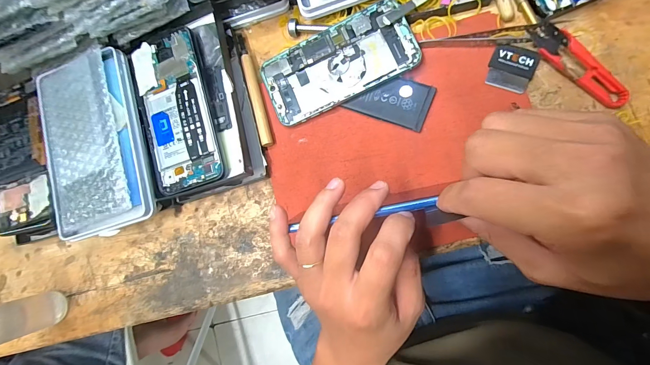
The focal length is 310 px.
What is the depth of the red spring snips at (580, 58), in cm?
27.2
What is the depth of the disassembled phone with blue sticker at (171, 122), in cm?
30.3
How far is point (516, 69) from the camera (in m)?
0.281
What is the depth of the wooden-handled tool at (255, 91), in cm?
31.6
